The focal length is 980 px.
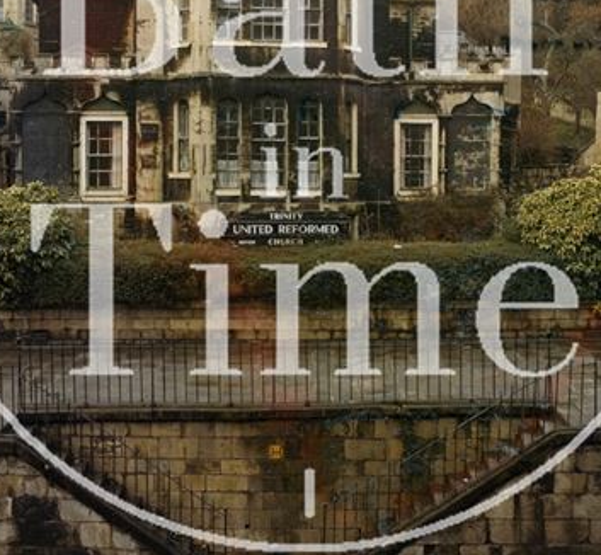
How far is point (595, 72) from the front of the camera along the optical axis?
39.4m

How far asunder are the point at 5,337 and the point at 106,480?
6.04 m

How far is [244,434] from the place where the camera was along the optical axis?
41.5ft

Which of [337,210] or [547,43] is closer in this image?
[337,210]

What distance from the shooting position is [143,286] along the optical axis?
1717 cm

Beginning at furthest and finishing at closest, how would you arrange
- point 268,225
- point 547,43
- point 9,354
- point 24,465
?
point 547,43 > point 268,225 > point 9,354 > point 24,465

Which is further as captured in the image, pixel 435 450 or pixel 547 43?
pixel 547 43

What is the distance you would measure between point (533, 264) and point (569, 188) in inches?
64.4

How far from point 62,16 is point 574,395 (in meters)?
20.3

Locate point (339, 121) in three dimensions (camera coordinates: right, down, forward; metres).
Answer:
(1.03, -4.10, 25.49)

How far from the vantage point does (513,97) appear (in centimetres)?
2826

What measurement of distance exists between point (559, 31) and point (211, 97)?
23145 millimetres

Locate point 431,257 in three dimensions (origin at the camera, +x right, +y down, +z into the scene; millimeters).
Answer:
(2340, -357, 17472)

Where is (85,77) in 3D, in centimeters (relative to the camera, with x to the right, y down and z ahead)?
(-576, -536, 2585)

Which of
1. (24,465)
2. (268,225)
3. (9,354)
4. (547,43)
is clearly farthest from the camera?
(547,43)

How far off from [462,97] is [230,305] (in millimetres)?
12471

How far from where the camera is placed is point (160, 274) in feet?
56.3

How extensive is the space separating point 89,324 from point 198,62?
10.3 meters

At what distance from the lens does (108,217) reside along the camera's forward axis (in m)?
19.3

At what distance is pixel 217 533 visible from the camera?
12.6 m

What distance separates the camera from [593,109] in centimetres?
4059

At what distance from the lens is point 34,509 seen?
11598 millimetres

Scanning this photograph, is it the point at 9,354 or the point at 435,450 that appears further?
the point at 9,354
